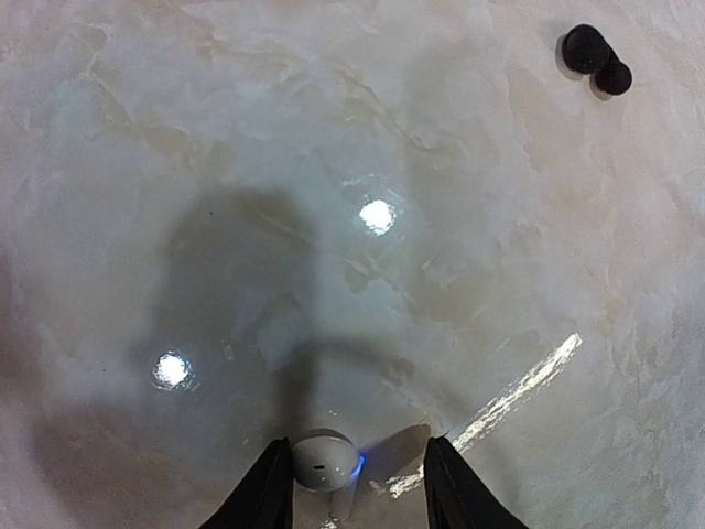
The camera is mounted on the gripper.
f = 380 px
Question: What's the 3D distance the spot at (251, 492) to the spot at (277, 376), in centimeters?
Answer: 3.3

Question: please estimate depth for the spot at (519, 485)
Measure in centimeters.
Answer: 10.4

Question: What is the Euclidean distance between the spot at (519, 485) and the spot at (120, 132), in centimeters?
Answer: 16.5

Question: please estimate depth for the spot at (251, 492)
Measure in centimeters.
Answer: 6.6

